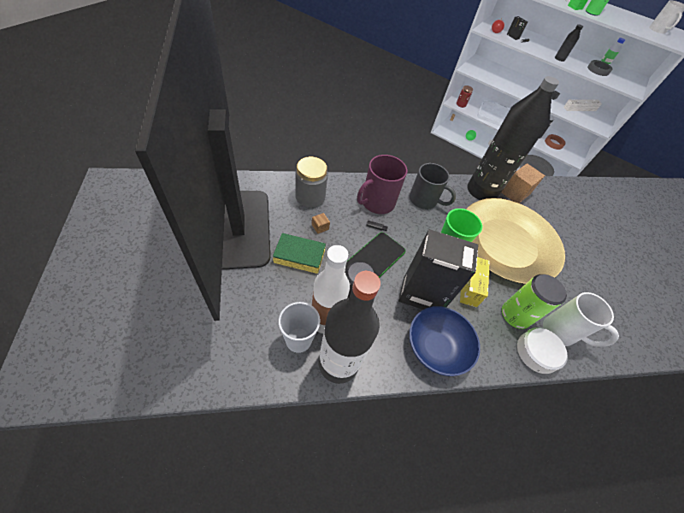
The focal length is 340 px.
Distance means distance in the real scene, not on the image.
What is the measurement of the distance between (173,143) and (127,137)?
2.048 meters

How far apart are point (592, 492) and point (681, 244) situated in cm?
94.8

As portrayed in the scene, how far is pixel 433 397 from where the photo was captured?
1376 mm

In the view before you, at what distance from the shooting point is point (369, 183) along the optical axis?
78.3 cm

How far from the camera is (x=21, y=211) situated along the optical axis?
1636 millimetres

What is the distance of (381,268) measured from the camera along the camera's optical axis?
760 mm

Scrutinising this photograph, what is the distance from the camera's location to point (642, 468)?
51.85 inches

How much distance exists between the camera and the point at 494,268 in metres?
0.783

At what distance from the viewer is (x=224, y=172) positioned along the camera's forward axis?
2.006ft

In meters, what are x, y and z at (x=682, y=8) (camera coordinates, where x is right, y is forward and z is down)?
(1.439, 1.456, -1.049)

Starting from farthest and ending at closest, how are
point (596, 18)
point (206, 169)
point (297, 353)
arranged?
point (596, 18) → point (297, 353) → point (206, 169)

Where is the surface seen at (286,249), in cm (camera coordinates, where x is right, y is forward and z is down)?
(-11.7, 73.5, -1.5)

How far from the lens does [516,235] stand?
868 millimetres

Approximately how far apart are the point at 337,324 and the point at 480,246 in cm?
51.8

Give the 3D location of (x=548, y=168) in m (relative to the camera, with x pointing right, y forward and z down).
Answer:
(1.354, 2.262, -0.580)

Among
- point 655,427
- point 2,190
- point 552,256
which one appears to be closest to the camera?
point 552,256

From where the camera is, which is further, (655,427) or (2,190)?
(2,190)

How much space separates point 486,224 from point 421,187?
0.199 m

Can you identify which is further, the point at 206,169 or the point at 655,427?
the point at 655,427

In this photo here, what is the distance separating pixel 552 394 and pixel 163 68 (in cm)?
170.3

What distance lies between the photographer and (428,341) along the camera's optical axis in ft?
2.232

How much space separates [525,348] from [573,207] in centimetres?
51.6

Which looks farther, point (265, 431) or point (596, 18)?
point (596, 18)
